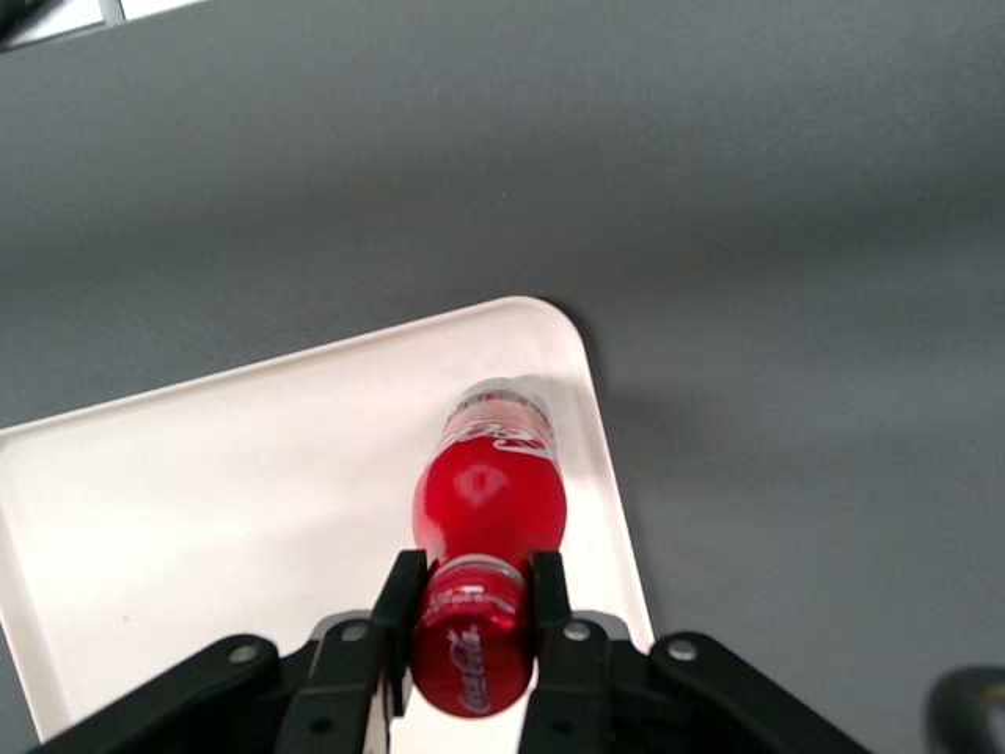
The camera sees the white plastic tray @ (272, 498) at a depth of thirty-four centimetres.
